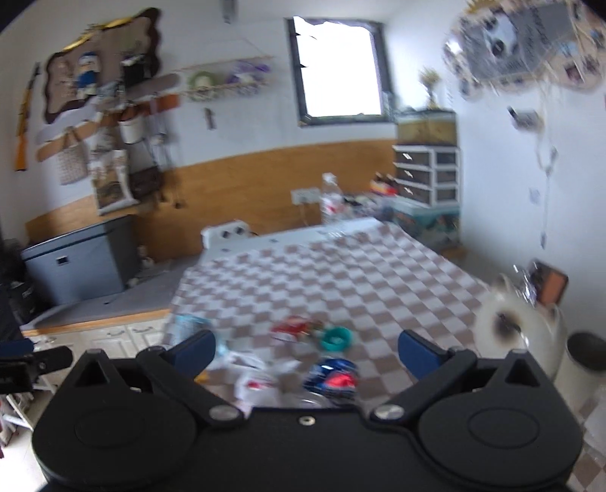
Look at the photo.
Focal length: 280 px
Estimate the true distance between the spot at 158,197 and the spot at 519,259. (in m) Digits only. 1.96
I want to know how far the spot at 115,204 is from the spot at 295,296. (in m) Digits only. 1.42
Can you tell if the spot at 158,197 is more than 0.63 m away from the camera? (yes/no) yes
